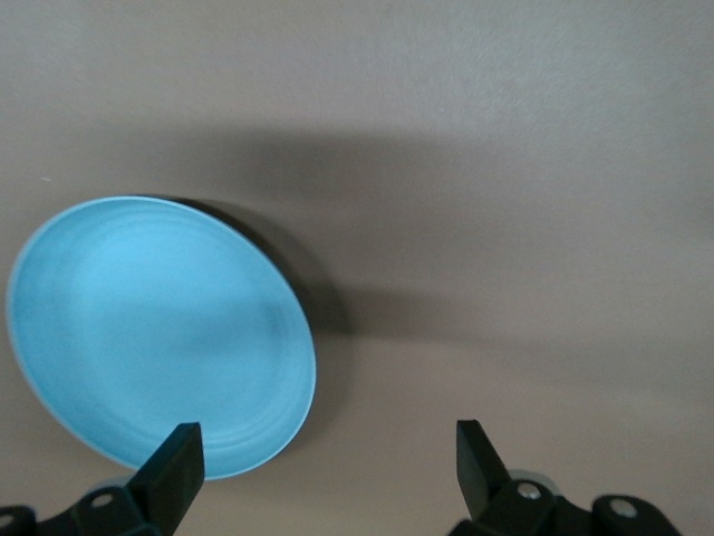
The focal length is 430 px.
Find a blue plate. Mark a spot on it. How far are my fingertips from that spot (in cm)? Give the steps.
Where the fingertips would meet: pixel (331, 427), depth ≈ 16.4 cm
Blue plate: pixel (152, 321), depth ≈ 28.5 cm
Forward = object depth − fingertip depth = 28.5 − 16.4 = 12.1 cm
Right of the fingertips ≈ -12.7 cm
Down from the fingertips ≈ -2.6 cm
Total distance = √(forward² + right² + down²) = √(12.1² + (-12.7)² + (-2.6)²) = 17.7 cm
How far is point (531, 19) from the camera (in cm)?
20.4
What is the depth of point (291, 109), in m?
0.231
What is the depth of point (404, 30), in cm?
21.2
